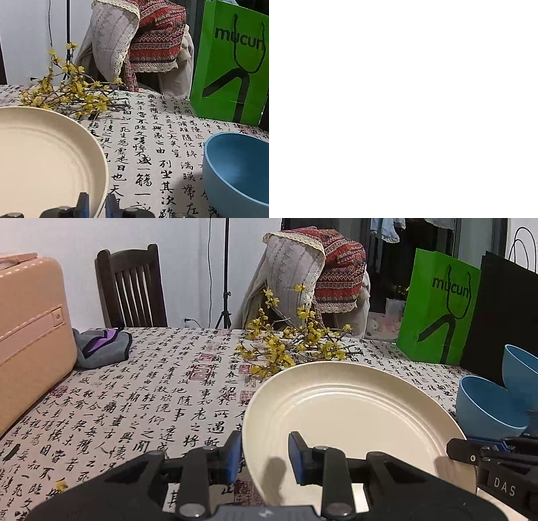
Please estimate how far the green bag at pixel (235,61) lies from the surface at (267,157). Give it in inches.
roughly 9.5 inches
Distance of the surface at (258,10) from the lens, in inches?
roughly 99.1 inches
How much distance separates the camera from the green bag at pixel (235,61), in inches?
roughly 18.4 inches
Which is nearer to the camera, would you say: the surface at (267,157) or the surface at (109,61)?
the surface at (267,157)
